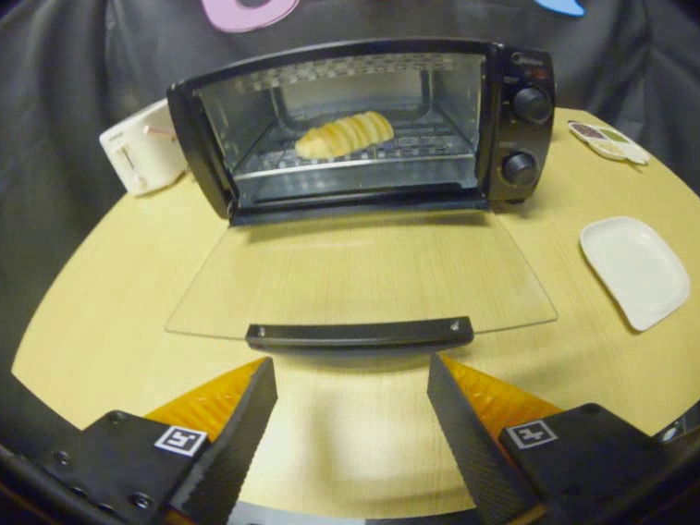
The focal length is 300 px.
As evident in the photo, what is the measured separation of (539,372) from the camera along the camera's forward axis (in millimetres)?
177

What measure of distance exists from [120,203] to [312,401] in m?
0.56

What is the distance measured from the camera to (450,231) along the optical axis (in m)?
0.29

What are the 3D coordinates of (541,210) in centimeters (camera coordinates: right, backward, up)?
(22.3, -29.8, 6.7)

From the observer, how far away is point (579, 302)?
20.7 cm

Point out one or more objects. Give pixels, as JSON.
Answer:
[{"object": "door handle", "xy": [360, 333]}]

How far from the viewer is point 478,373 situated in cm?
11.9

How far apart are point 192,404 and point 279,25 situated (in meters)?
0.78

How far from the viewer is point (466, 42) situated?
15.8 centimetres

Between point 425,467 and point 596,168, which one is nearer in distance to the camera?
point 425,467

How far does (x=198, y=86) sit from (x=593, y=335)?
1.337 feet

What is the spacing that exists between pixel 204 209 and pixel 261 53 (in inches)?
19.92

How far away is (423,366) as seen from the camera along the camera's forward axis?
0.20m

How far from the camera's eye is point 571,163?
1.195 ft

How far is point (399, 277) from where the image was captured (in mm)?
259

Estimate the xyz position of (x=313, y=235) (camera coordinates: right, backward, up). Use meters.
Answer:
(-0.037, -0.311, 0.032)

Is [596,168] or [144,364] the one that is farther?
[596,168]

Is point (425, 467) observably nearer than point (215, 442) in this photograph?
No
